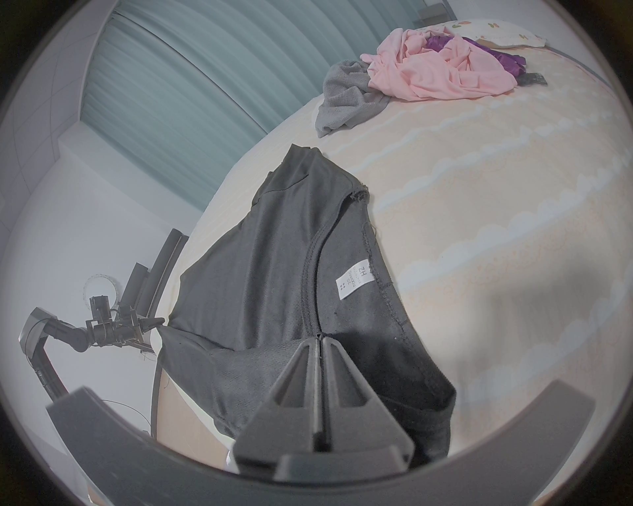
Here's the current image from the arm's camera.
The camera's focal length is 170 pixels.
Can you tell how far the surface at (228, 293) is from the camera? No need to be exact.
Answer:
approximately 9 inches
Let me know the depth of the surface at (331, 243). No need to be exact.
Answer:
approximately 6 inches
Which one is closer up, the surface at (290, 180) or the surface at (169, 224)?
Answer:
the surface at (290, 180)
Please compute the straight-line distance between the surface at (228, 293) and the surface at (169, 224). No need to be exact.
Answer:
approximately 101 inches
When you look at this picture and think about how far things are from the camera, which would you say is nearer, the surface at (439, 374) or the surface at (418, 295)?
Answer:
the surface at (439, 374)
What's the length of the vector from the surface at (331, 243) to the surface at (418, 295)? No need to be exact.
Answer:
approximately 4 inches
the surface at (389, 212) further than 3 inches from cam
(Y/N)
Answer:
Y
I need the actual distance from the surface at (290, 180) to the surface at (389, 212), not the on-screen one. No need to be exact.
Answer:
approximately 8 inches
